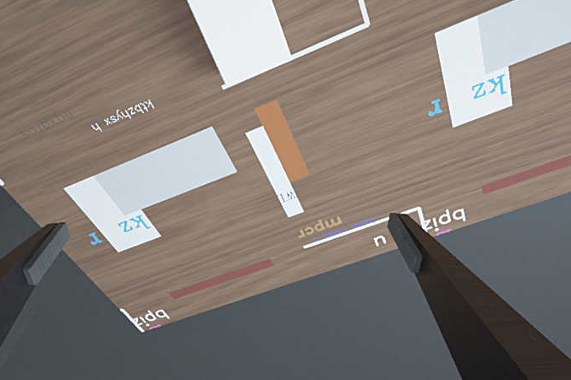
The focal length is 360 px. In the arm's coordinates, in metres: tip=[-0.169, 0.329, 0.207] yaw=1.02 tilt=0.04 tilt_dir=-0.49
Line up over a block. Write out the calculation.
Block: pixel (238, 22)
Where the gripper would land: (242, 72)
Error right in the picture ≈ 0.000 m
Error up in the picture ≈ 0.042 m
Picture right, in the arm's axes = (cos(yaw), sin(yaw)) = (cos(1.02), sin(1.02)) = (0.523, 0.852)
Picture up, in the arm's axes = (-sin(yaw), cos(yaw)) = (-0.852, 0.523)
Move = error right × picture right + error up × picture up = 0.000 × (0.523, 0.852) + 0.042 × (-0.852, 0.523) = (-0.036, 0.022) m
Goal = tip + move = (-0.169, 0.329) + (-0.036, 0.022) = (-0.205, 0.351) m
Length of the move = √((-0.036)² + 0.022²) = 0.042 m
Lined up before the move (within 0.02 m)? 0.042 ≥ 0.02, so no
